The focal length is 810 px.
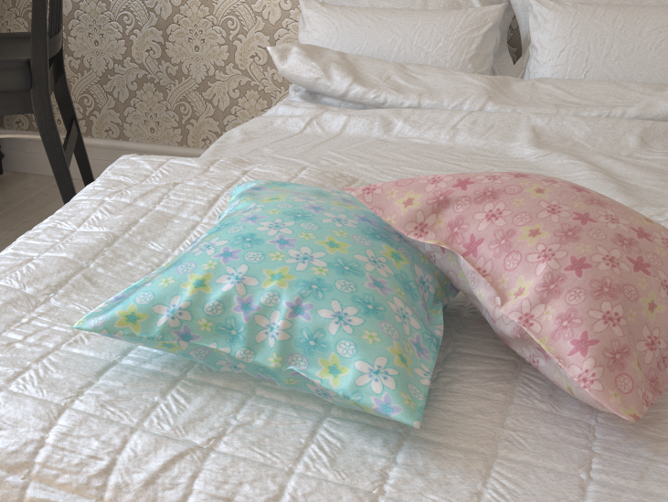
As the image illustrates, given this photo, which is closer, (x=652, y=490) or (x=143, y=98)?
(x=652, y=490)

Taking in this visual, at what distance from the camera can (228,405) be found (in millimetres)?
824

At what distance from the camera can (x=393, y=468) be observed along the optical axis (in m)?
0.75

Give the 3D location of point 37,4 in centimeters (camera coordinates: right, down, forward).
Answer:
(-72, -59, 187)

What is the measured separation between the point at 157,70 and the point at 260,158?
46.2 inches

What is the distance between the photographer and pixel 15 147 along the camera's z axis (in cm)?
287

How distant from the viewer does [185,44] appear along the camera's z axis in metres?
2.51

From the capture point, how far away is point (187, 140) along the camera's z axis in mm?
2656

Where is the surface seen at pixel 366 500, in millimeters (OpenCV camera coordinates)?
(27, 210, 718)

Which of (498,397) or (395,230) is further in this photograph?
(395,230)

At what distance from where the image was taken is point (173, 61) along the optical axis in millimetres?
2550

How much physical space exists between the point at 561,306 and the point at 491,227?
0.12 m

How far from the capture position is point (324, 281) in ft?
2.69

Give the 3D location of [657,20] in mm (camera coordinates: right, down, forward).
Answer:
(738, -523, 1810)

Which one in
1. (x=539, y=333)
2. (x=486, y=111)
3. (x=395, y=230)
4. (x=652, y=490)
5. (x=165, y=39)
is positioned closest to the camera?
(x=652, y=490)

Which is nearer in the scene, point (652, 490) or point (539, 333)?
point (652, 490)

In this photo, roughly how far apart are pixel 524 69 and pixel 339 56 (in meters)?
0.49

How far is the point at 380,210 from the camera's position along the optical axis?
0.90 metres

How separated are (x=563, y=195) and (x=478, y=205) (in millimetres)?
97

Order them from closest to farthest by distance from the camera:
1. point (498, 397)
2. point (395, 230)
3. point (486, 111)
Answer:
point (498, 397), point (395, 230), point (486, 111)

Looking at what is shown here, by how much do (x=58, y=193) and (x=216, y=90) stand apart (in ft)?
2.17

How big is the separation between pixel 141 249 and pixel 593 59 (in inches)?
47.4

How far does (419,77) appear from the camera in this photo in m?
1.84
